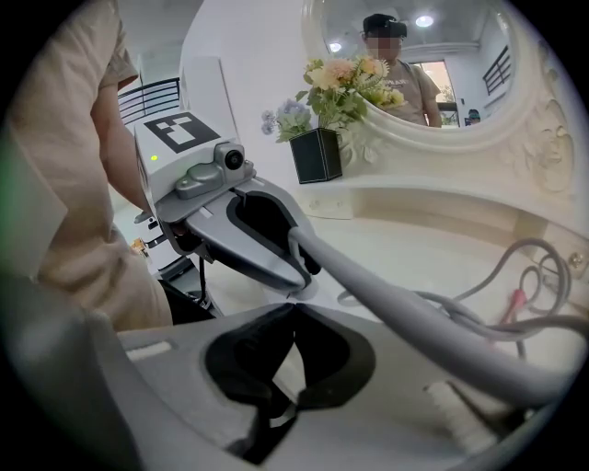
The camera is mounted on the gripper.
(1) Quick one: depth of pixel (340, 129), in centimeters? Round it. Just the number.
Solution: 29
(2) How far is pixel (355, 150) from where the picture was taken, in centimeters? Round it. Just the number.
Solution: 32
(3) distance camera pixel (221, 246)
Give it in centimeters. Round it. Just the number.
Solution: 9
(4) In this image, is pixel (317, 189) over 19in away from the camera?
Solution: No
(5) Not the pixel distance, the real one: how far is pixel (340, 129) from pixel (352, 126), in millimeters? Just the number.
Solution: 33
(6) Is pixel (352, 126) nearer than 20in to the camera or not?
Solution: Yes
